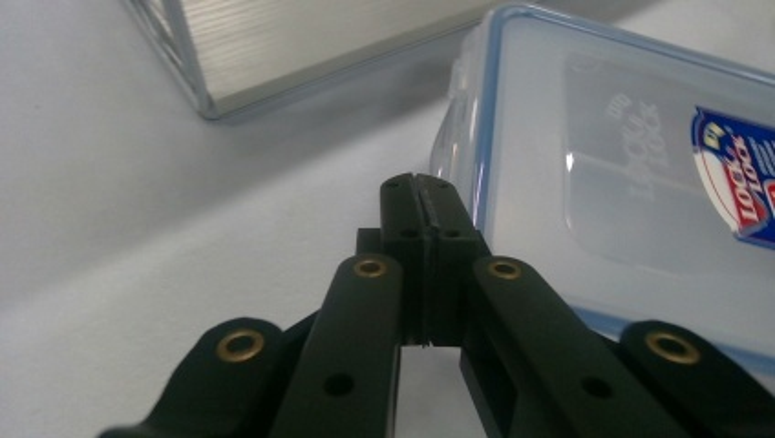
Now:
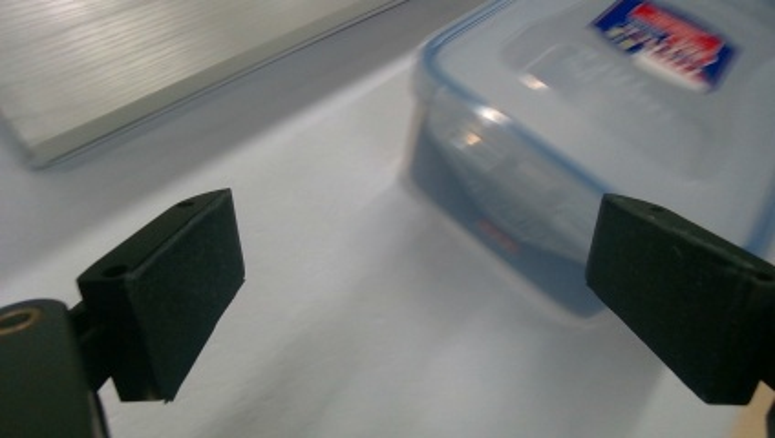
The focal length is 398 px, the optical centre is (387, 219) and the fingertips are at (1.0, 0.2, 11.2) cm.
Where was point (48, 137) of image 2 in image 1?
[231, 92]
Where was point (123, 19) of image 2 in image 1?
out of view
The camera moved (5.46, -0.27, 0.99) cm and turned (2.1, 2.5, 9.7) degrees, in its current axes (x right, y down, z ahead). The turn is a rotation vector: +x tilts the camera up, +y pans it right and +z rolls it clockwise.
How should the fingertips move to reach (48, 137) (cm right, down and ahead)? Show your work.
Same point in image 1: (231, 92)
Lens distortion: small
Corrected for the turn = (231, 92) rotated by (-2.1, -2.5, -9.7) degrees = (194, 135)
Disparity in x = 194 - 48 = 146 px
Pixels from centre = 194 - 387 = -193 px
Depth = (focal length · move right - pixels from centre · move ahead) / disparity = (398 · 5.46 - (-193) · 0.99) / 146 = (2173.08 - (-191.07)) / 146 = 2364.15 / 146 = 16.2 cm
Right of the camera ≈ -14.0 cm
Down from the camera ≈ -3.4 cm
Offset = (right, down, depth) - fingertips = (-14.0, -3.4, 16.2) - (1.0, 0.2, 11.2) = (-15.0, -3.6, 5.0) cm
Is that point where the fingertips would close? no
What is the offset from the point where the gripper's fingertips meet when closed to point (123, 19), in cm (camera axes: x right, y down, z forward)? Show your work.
Same point in image 1: out of view, so can't triangulate
Depth by eye ≈ 20.6 cm
Right of the camera ≈ -13.8 cm
Down from the camera ≈ -10.5 cm
Offset = (right, down, depth) - fingertips = (-13.8, -10.5, 20.6) - (1.0, 0.2, 11.2) = (-14.8, -10.7, 9.4) cm
Is that point where the fingertips would close? no
